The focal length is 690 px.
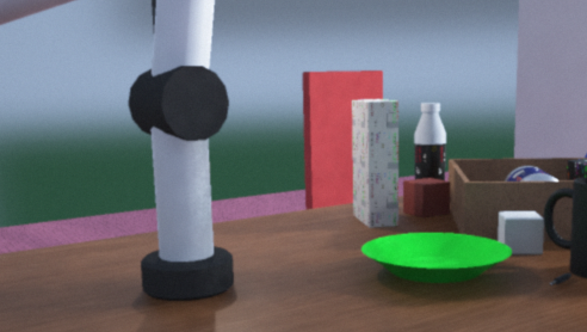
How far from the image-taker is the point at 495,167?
1095 mm

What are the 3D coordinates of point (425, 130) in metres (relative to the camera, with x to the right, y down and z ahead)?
(0.218, -0.058, 1.139)

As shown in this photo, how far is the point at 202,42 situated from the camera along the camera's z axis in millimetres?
655

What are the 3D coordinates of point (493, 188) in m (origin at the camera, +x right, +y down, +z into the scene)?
(0.248, 0.028, 0.851)

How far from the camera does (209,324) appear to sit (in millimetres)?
586

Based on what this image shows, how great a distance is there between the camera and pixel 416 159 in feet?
3.788

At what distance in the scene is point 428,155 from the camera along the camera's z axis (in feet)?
3.738

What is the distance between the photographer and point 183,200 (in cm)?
65.7

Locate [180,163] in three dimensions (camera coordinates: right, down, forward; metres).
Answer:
(-0.107, -0.003, 0.653)

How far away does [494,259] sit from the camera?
0.717 meters

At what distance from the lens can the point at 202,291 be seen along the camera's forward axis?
25.65 inches

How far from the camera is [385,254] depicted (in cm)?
76.2
